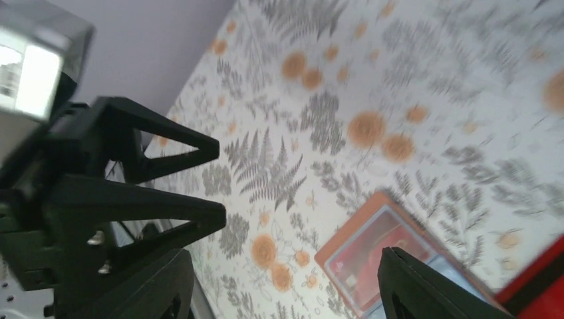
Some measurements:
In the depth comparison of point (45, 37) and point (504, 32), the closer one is point (45, 37).
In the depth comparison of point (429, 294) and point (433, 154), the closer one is point (429, 294).
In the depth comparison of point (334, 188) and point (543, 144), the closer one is point (543, 144).
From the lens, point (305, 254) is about 13.0 inches away.
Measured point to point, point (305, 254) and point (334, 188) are 3.3 inches apart.
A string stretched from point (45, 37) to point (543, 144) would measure 12.8 inches.
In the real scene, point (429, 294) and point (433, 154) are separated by 9.4 inches, point to point.
